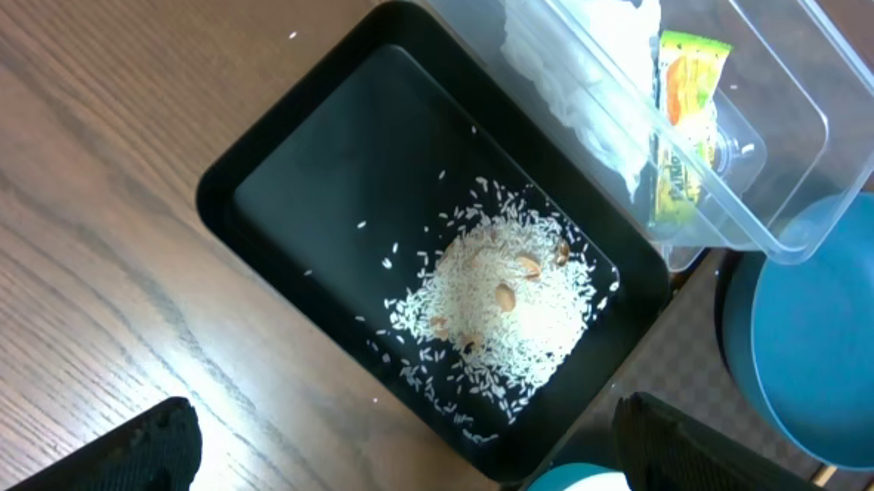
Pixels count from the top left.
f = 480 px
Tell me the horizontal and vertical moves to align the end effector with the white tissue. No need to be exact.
Correction is 5 inches to the right and 1 inch up.
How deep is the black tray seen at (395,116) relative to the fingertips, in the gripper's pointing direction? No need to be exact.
It's 11 inches.
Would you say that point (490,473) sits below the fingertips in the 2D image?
Yes.
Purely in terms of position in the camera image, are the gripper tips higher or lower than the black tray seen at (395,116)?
The gripper tips are lower in the camera image.
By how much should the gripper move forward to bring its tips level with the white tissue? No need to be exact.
The white tissue is 10 inches ahead.
